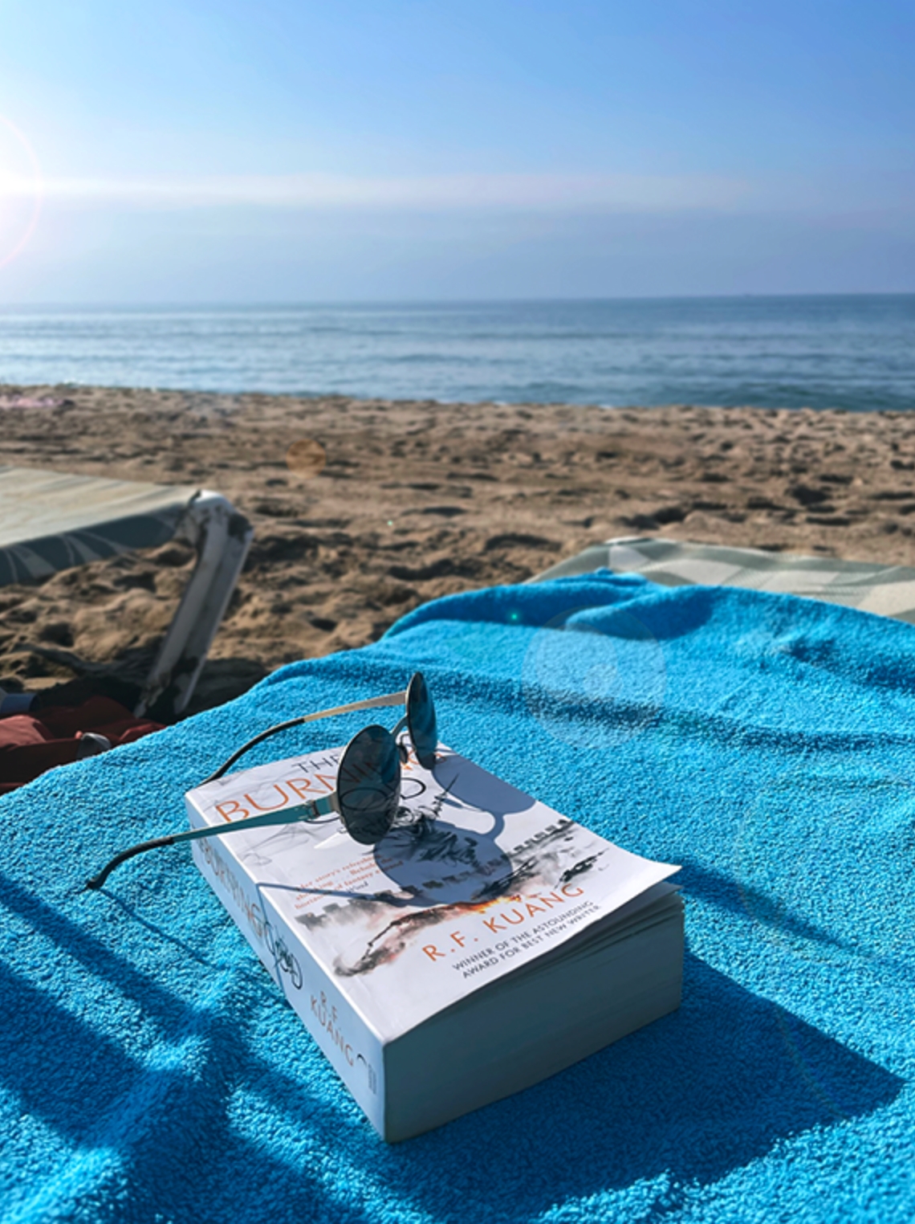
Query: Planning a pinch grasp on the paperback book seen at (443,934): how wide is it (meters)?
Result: ~0.128 m
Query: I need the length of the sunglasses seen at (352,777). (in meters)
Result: ~0.143 m
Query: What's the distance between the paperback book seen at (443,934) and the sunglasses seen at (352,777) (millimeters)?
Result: ~73 mm
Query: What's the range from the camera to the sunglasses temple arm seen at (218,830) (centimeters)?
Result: ~47.3 cm
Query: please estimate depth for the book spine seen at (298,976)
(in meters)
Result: ~0.434 m
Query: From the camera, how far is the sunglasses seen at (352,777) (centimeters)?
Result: ~46.2 cm
